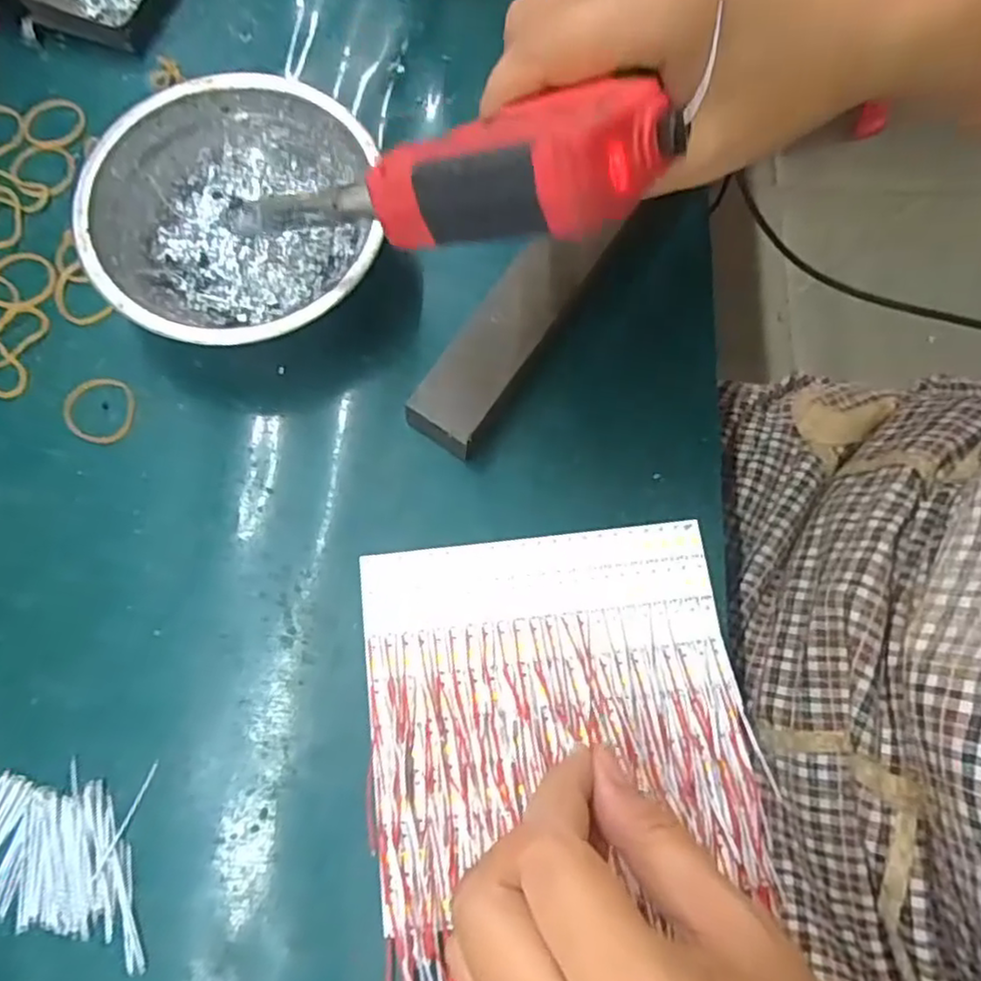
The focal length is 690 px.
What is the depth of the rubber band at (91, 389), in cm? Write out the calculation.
Opposite edges: (62, 410), (136, 410)
Actual span ≈ 3.3 cm
Apparent span = 136 - 62 = 74 px
Distance from the camera = focal length · actual span / apparent span = 690 · 3.3 / 74 = 30.8 cm
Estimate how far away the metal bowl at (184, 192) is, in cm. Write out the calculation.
Opposite edges: (71, 230), (382, 230)
Actual span ≈ 13.8 cm
Apparent span = 382 - 71 = 311 px
Distance from the camera = focal length · actual span / apparent span = 690 · 13.8 / 311 = 30.6 cm
